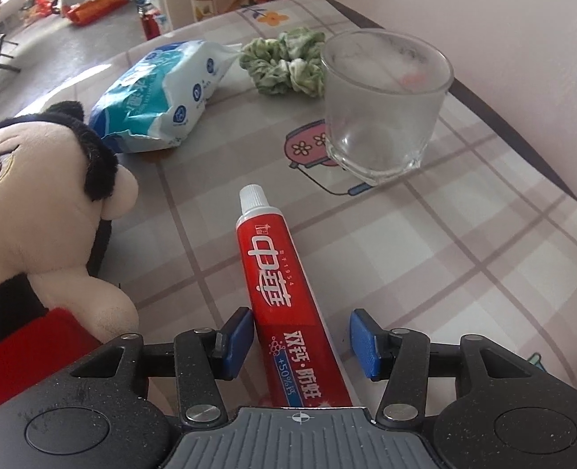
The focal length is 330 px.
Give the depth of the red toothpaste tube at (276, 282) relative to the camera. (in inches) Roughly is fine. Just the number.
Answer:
6
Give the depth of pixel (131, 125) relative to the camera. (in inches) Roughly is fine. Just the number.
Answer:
8
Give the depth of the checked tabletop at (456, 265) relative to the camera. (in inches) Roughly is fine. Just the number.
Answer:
7
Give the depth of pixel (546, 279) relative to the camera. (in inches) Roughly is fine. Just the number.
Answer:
6
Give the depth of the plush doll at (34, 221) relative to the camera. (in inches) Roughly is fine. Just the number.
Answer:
4
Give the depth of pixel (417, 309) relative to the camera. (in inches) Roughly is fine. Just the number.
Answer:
6
